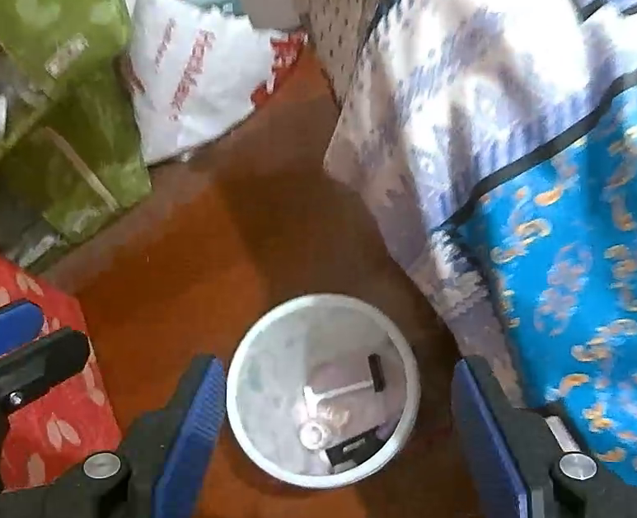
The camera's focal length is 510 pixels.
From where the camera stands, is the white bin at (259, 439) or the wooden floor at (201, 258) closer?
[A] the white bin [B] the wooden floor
A
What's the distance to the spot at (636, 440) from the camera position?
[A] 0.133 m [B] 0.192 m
B
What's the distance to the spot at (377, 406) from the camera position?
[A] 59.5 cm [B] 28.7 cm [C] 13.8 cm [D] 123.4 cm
A
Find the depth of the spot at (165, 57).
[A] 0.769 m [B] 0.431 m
A
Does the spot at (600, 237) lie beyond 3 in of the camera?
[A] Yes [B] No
A
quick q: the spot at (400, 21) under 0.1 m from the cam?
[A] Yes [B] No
B
